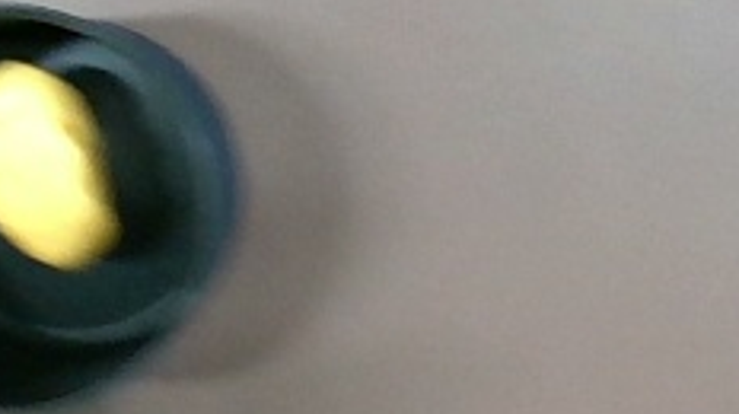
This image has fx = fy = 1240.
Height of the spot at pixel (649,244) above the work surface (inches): 0.0
